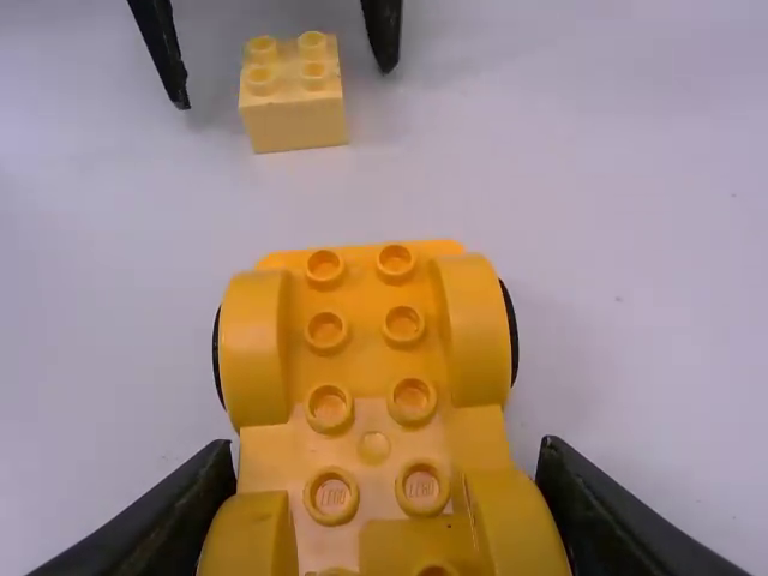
[request] Would the gripper have to move left or right to meet the yellow block at (292, 96)?
[reply] left
[request] Along the tool's pointing axis, how far past the tip is the yellow block at (292, 96)? (Unit: meters) Roughly is fine.
[reply] about 0.08 metres
